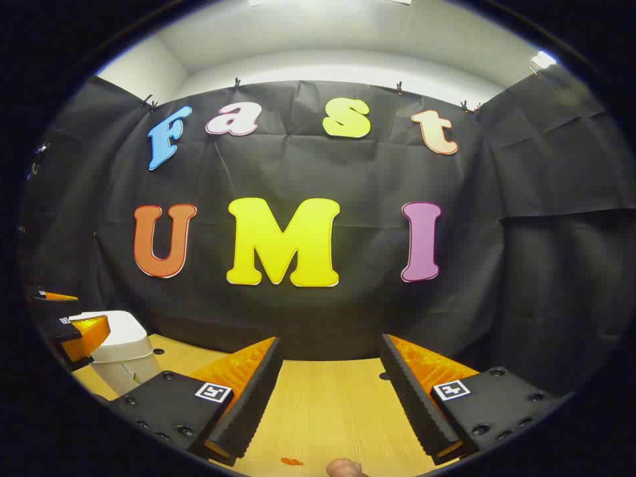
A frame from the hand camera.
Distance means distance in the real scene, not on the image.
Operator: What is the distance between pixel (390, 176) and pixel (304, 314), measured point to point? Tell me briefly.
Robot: Measured in 3D, the distance from pixel (390, 176) to pixel (304, 314) is 617mm.
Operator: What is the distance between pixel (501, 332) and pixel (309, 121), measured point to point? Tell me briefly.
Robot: Measured in 3D, the distance from pixel (501, 332) to pixel (309, 121) is 1286mm.
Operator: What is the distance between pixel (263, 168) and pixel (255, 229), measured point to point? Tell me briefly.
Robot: Measured in 3D, the distance from pixel (263, 168) to pixel (255, 229) is 252mm.
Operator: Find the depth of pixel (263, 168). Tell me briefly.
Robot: From the lens, pixel (263, 168) is about 705mm away.
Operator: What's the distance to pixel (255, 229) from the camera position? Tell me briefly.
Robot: The camera depth at pixel (255, 229) is 666mm.
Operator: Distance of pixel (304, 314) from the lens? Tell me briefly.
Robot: Pixel (304, 314) lies at roughly 653mm from the camera.
